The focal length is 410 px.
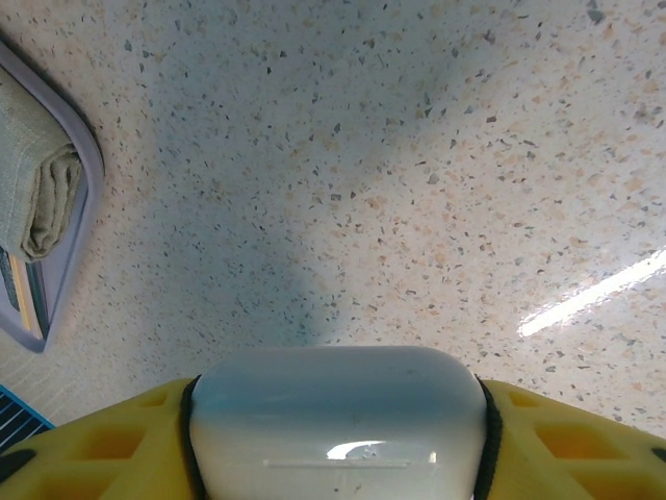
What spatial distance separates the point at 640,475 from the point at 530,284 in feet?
0.332

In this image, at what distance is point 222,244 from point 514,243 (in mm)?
138

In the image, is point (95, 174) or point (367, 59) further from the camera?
point (95, 174)

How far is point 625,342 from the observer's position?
14.7 cm

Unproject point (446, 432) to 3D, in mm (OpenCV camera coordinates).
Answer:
(19, 30, 69)

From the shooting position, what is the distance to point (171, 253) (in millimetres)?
231

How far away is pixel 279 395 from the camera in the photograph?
0.231 ft

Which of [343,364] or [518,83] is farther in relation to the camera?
[518,83]

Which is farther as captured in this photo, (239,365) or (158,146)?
(158,146)

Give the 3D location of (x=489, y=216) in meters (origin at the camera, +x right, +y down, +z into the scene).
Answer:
(0.054, -0.013, 0.143)

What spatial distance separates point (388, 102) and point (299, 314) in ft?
0.391

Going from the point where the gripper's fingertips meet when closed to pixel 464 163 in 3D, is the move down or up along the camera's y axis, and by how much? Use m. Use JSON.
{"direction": "up", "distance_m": 0.065}

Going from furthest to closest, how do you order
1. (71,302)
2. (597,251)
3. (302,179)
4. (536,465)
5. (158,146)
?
(71,302)
(158,146)
(302,179)
(597,251)
(536,465)

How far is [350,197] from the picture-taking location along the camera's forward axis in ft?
0.532

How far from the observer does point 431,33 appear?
12.0 cm

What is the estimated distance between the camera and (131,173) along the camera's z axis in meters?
0.208

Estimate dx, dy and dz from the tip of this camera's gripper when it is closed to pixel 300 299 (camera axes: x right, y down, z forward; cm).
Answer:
(-1.9, -1.2, 11.5)

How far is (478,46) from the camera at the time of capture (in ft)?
0.381

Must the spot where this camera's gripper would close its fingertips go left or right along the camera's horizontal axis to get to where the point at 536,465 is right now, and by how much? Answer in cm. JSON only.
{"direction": "right", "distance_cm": 2.9}

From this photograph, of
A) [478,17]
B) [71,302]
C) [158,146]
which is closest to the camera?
[478,17]

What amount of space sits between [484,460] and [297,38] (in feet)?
0.436

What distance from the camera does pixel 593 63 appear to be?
107mm

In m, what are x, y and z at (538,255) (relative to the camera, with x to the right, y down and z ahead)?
(0.072, 0.001, 0.143)

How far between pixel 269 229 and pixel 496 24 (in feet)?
0.395

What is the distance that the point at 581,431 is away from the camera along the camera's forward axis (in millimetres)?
68

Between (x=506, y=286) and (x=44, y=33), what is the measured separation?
0.226 m

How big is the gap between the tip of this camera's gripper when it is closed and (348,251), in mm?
92
